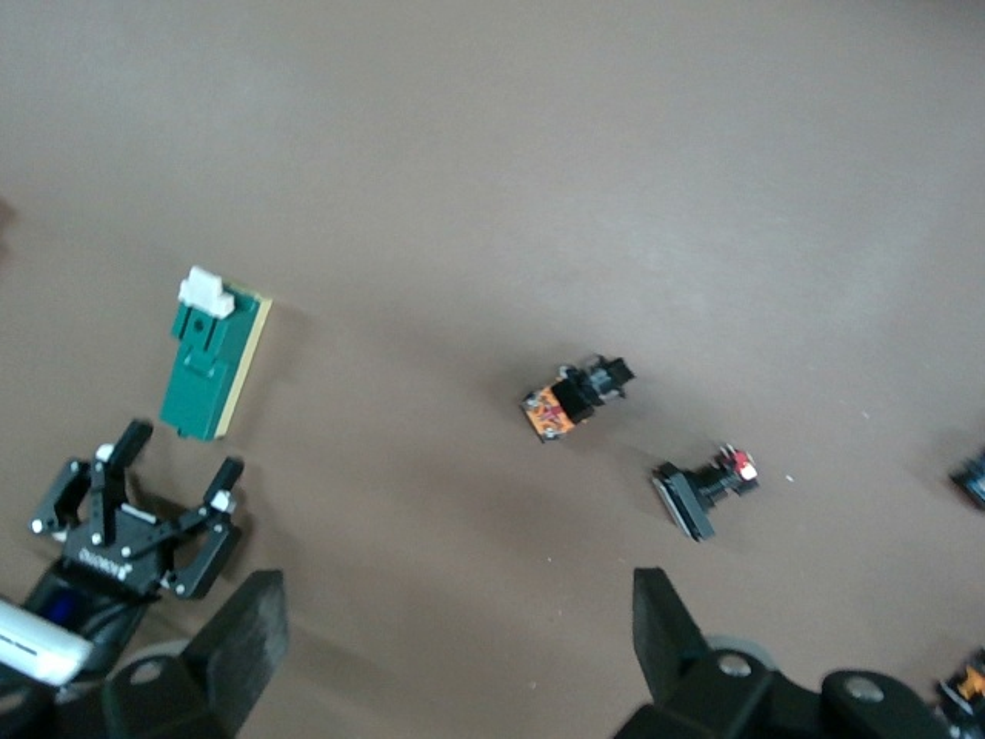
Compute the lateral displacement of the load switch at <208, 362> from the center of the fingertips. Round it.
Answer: 20 centimetres to the left
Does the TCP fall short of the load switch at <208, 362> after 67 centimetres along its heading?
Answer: No
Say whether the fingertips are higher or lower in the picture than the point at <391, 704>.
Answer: Higher
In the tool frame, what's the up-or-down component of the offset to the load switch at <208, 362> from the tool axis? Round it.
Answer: 3 centimetres up
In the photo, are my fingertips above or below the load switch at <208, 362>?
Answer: Below
